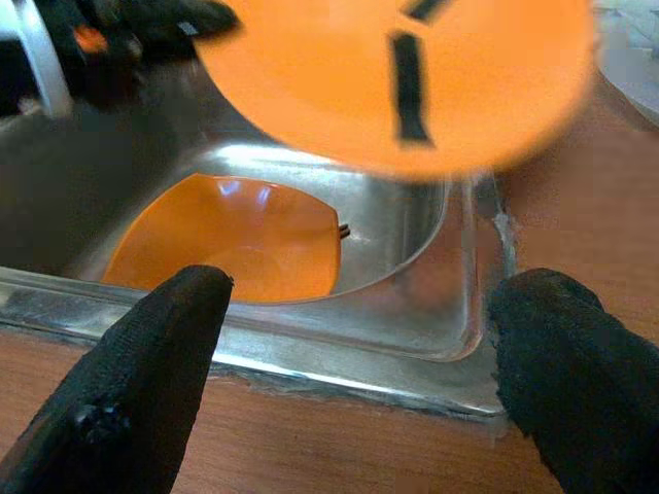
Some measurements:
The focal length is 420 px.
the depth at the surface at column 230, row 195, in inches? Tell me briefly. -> In camera coordinates, the surface at column 230, row 195 has a depth of 15.6 inches.
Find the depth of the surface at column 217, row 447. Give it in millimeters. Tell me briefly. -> The depth of the surface at column 217, row 447 is 141 millimeters.
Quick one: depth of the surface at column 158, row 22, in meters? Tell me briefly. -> The distance between the lens and the surface at column 158, row 22 is 0.218 meters.
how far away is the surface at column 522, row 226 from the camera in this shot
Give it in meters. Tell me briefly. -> The distance between the lens and the surface at column 522, row 226 is 0.224 meters.
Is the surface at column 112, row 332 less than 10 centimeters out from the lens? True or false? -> true
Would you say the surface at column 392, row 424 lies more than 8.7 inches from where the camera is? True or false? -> false
